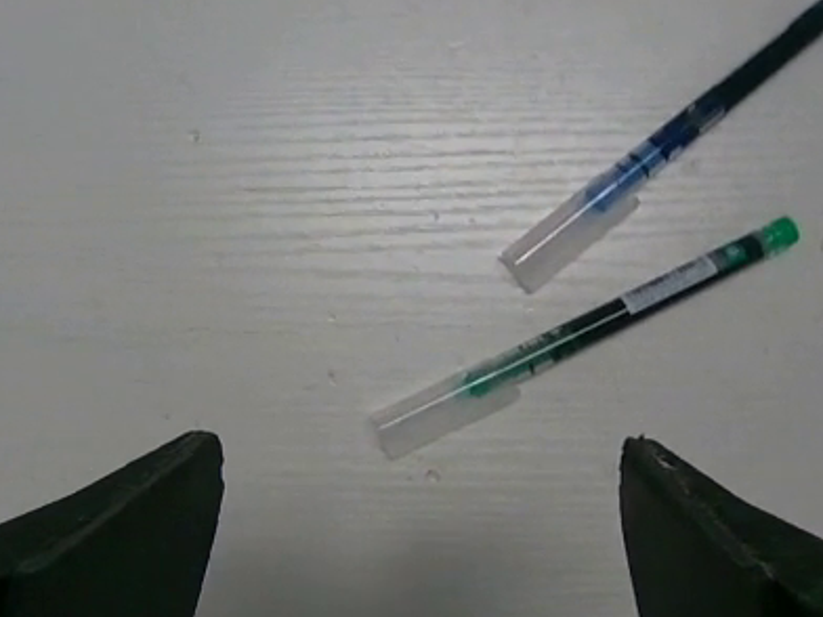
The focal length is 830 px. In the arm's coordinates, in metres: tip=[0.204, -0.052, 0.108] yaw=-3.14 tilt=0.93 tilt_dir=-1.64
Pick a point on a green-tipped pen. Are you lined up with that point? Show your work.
Green-tipped pen: at (588, 336)
Going straight down, the gripper lands at: (401, 428)
Error right in the picture ≈ 0.056 m
Error up in the picture ≈ 0.028 m
Picture right, in the arm's axes = (cos(yaw), sin(yaw)) = (cos(-3.14), sin(-3.14)) = (-1.000, -0.002)
Picture up, in the arm's axes = (-sin(yaw), cos(yaw)) = (0.002, -1.000)
Move = error right * picture right + error up * picture up = 0.056 * (-1.000, -0.002) + 0.028 * (0.002, -1.000) = (-0.056, -0.028) m
Target = tip + move = (0.204, -0.052) + (-0.056, -0.028) = (0.148, -0.080) m
Length of the move = sqrt((-0.056)^2 + (-0.028)^2) = 0.063 m
Lined up (within 0.02 m)? 0.063 >= 0.02, so no
